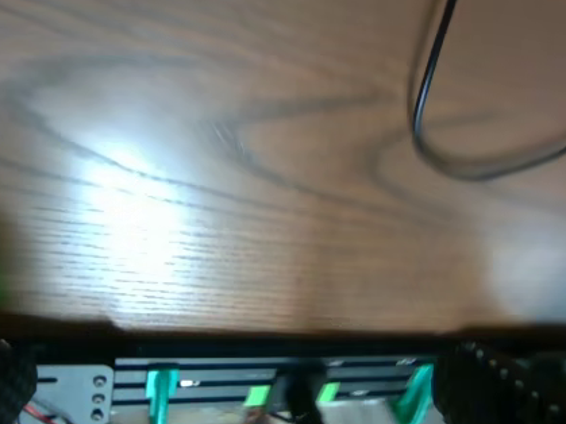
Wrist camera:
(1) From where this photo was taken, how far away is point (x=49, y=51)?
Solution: It's 8 inches away.
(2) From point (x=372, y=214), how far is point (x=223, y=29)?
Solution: Straight line: 6 inches.
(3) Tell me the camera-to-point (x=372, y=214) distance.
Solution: Somewhere near 12 inches.
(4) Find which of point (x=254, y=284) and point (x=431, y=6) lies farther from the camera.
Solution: The more distant is point (x=254, y=284).
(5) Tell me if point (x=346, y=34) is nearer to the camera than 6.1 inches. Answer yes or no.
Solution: no
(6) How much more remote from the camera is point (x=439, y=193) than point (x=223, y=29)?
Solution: About 4 inches further away.
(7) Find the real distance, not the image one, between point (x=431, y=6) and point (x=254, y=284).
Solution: It comes to 8 inches.
